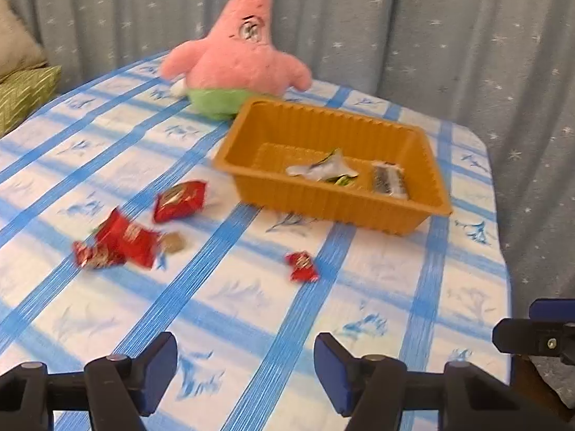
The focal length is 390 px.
<question>Looking at the orange tray @ <271, 135> and the crinkly red twist-wrapped sweet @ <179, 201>, which would measure shorter in length if you took a ruler to it?</question>
<answer>crinkly red twist-wrapped sweet</answer>
<question>Left or right: which way does the crinkly red twist-wrapped sweet travel to reach the orange tray @ <271, 135> in this shot?</question>
<answer>right</answer>
<question>On the screen, to get to the orange tray @ <271, 135>, which vertical direction does the crinkly red twist-wrapped sweet need to take?</question>
<answer>up</answer>
